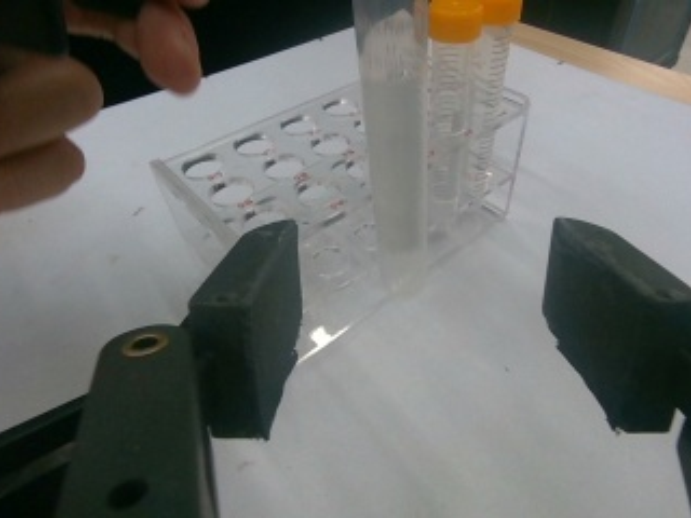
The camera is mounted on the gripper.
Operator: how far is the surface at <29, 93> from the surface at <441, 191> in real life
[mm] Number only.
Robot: 158
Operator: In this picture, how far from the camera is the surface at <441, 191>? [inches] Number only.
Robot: 8.7
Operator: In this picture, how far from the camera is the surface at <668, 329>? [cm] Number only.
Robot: 7.0
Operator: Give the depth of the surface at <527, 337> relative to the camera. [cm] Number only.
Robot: 20.7
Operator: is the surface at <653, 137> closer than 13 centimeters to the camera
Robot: no
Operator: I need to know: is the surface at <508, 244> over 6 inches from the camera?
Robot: yes
